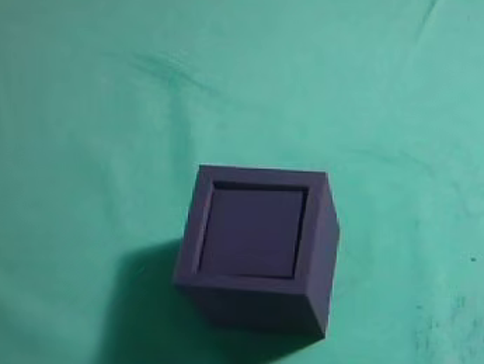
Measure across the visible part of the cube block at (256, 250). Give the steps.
True span ~ 10.4 cm
Edges: (248, 328), (266, 169)
Apparent span = sqrt((266 - 248)**2 + (328 - 169)**2) = 160 px
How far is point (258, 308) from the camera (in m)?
0.415
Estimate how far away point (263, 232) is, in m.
0.403
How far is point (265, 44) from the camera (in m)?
0.562
